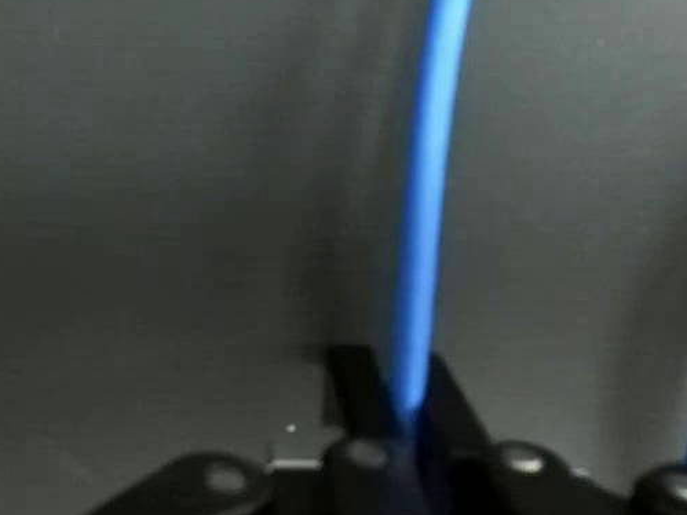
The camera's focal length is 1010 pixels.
[request] For pixel (380, 422) and pixel (324, 190), whose distance to the camera is larger?
[reply] pixel (324, 190)
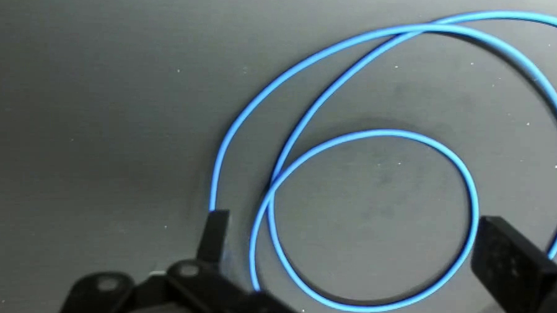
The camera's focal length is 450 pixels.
[request] For pixel (284, 219) and pixel (308, 25), whose distance to the camera is larger?
[reply] pixel (284, 219)
